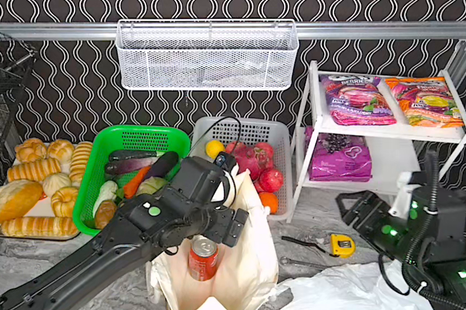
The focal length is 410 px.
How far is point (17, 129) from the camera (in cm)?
120.1
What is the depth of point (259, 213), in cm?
77.3
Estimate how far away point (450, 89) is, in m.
0.850
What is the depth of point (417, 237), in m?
0.557
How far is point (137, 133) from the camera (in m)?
1.172
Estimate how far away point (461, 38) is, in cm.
96.5
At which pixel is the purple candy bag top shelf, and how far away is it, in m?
(354, 101), 0.810 m
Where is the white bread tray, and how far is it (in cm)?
(43, 209), 109.7 cm
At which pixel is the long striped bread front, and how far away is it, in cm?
(16, 227), 102.0 cm
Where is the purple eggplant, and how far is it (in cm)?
(164, 161), 115.6 cm
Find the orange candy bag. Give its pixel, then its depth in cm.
(426, 102), 81.2 cm
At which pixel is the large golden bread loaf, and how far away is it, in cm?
(11, 200), 104.4 cm
